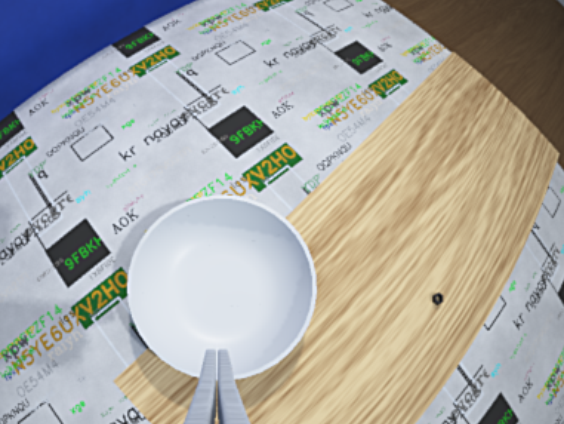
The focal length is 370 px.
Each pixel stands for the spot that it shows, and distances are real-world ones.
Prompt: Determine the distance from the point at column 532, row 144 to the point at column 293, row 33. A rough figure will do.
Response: 13 in

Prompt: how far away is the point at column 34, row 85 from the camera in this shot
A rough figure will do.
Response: 15 in

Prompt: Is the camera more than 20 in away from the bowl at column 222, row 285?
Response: no

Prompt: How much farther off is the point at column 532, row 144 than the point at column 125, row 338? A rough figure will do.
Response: 6 in

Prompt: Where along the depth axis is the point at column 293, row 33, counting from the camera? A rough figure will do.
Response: 17 in

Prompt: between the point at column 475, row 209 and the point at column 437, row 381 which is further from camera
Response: the point at column 475, row 209

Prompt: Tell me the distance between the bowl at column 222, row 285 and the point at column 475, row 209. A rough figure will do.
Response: 11 in

